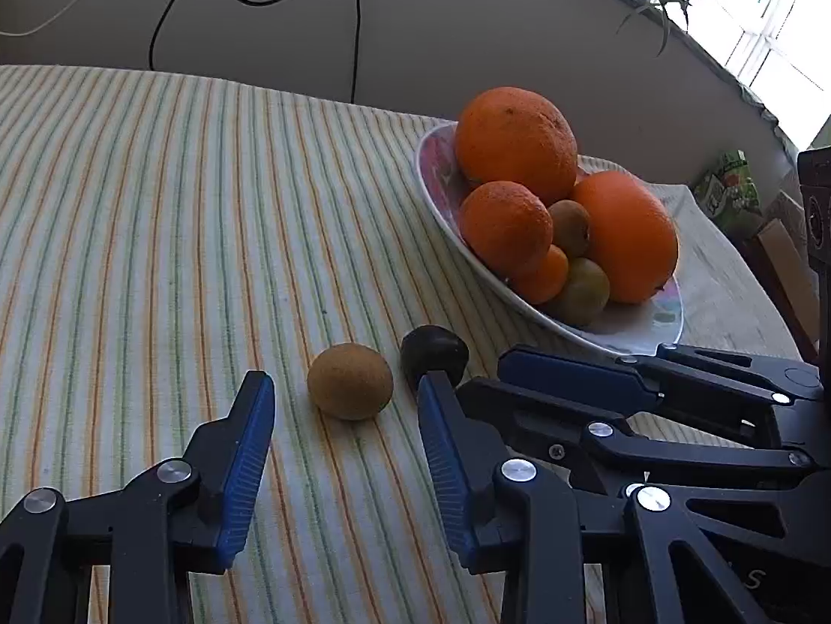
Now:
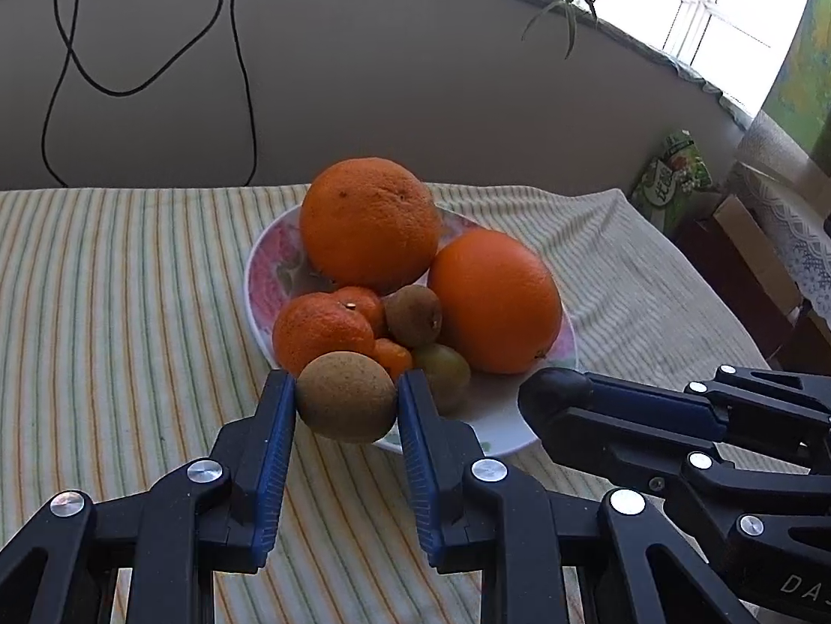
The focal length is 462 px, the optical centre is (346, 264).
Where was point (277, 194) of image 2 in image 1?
[407, 119]
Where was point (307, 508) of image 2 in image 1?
hidden
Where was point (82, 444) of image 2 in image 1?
[234, 309]
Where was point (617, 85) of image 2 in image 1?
[687, 94]
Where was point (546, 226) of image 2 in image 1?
hidden
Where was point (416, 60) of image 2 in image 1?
[517, 34]
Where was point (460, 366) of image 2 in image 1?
[603, 280]
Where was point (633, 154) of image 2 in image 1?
[691, 165]
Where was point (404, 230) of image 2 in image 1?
[559, 154]
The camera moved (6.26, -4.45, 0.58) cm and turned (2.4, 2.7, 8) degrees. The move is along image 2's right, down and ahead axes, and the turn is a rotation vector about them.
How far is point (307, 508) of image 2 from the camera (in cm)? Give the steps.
Same point in image 1: hidden, so can't triangulate
Estimated depth ≈ 16.3 cm
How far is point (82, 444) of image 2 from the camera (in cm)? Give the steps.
Same point in image 1: (234, 309)
Lens distortion: too large to triangulate
Estimated depth ≈ 15.7 cm
